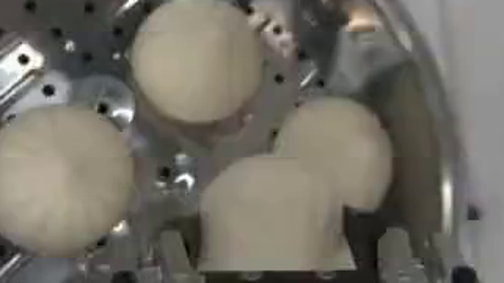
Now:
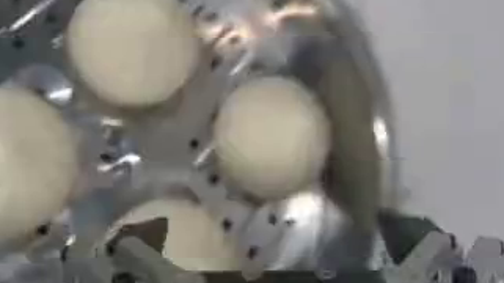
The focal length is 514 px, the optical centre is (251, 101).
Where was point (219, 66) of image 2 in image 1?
[283, 81]
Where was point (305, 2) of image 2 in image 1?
[373, 18]
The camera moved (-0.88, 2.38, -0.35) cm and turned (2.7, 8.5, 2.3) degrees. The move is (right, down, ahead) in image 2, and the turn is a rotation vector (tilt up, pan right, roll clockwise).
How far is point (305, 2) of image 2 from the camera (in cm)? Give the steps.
Match in image 1: (373, 18)
Lens distortion: small
Corrected for the turn = (373, 18) rotated by (-2.7, -8.5, -2.3) degrees = (291, 41)
Parallax in y = 41 − 2 = 39 px
Pixels from centre = 41 − 101 = -60 px
Depth = (focal length × move down − pixels from centre × move ahead) / parallax = (514 × 2.38 − (-60) × (-0.35)) / 39 = (1223.32 − 21) / 39 = 1202.32 / 39 = 30.8 cm
